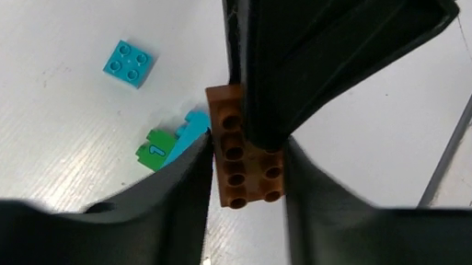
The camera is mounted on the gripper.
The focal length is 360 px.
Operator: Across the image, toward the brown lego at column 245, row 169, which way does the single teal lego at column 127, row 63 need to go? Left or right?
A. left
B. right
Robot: B.
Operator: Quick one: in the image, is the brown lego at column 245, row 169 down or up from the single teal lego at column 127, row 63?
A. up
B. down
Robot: B.
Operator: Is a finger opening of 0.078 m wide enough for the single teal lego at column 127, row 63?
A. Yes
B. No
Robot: A.
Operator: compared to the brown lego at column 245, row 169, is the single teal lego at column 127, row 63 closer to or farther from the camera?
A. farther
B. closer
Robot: A.
